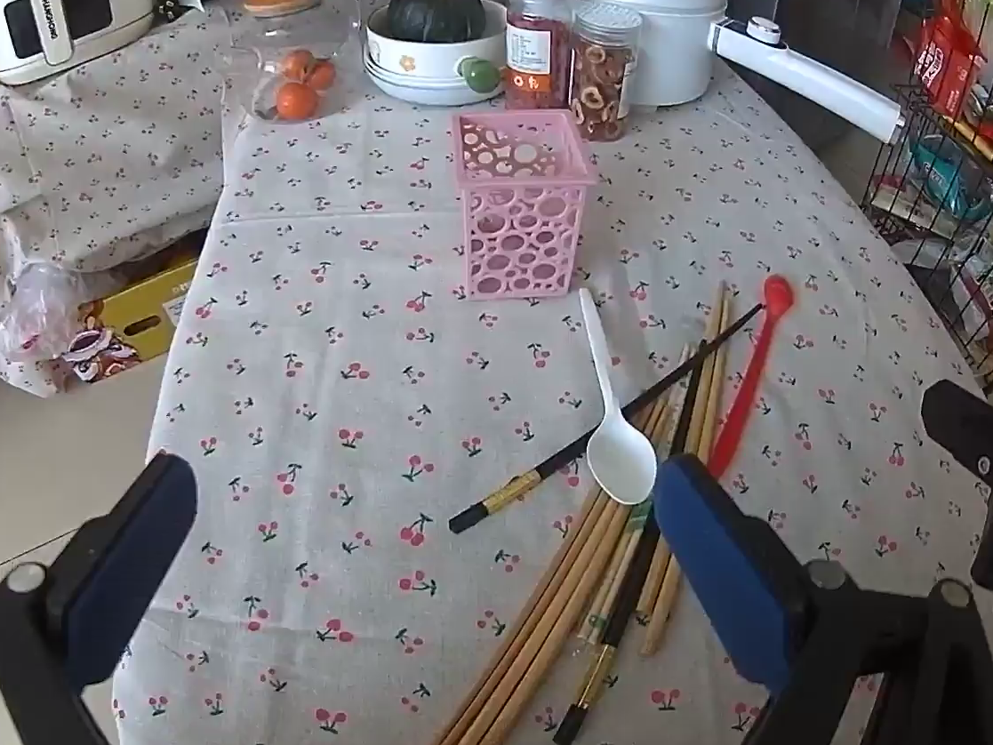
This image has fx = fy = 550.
Input: If the camera moved only as far as the dark squash near (425,12) is away, would it still fall short of the white plastic spoon near (622,461)? Answer in JSON.
Output: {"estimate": "no"}
Input: With depth measured from the camera, does `depth(the white plastic spoon near (622,461)) < depth(the dark squash near (425,12))` hold? Answer in JSON.
Output: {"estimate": "yes"}
Input: If a scanner moves across this frame left to right, which of the dark squash near (425,12) or the white plastic spoon near (622,461) gets scanned earlier? Answer in JSON.
Output: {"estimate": "the dark squash"}
Input: If you guide a person facing the camera toward the red spoon near (775,289) by clock directions, with 12 straight ahead, is it closer to 3 o'clock or 9 o'clock? Answer in JSON.
Output: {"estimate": "9 o'clock"}
Input: If the red spoon near (775,289) were pushed to the right in the image, would it end up nearer the photo's centre? Answer in JSON.
Output: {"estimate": "no"}
